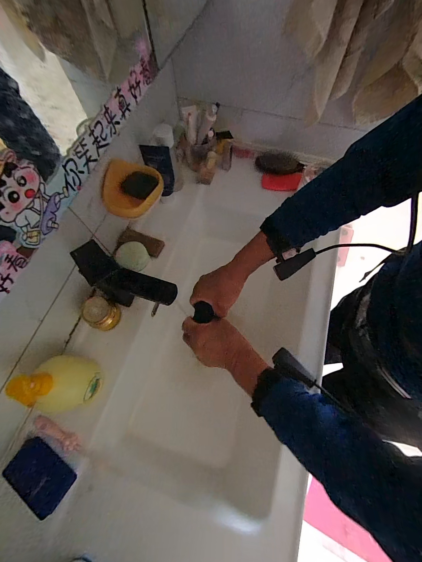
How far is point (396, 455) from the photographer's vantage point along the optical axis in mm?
249

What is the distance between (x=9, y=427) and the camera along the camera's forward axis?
0.374 m

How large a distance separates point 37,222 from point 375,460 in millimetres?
420

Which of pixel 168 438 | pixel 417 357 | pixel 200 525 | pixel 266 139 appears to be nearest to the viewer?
pixel 417 357

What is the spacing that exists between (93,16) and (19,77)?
13.48 inches

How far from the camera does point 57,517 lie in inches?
13.86

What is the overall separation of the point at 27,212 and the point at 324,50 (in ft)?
1.720

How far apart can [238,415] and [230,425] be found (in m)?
0.034

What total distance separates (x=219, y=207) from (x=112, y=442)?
572 mm

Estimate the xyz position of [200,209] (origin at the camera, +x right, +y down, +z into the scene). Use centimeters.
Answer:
(-2.9, -19.1, 61.8)

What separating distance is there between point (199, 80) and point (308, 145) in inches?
12.42

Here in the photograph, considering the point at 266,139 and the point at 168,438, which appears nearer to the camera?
the point at 168,438

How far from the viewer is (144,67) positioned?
29.4 cm

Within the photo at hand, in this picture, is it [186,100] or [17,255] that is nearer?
[17,255]

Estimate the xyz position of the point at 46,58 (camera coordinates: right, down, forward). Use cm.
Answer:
(-43.5, -59.0, 61.8)

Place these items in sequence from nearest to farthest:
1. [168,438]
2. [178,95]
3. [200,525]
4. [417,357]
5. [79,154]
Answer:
[79,154]
[417,357]
[200,525]
[168,438]
[178,95]

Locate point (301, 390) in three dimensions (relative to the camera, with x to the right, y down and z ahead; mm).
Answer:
(131, 160, 340)

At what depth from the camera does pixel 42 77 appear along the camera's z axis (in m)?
0.674

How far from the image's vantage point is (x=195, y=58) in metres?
0.474

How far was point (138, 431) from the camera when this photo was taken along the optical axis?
47.7 centimetres

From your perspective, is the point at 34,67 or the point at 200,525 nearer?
the point at 200,525

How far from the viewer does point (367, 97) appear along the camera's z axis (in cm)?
46.9

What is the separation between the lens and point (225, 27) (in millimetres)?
400
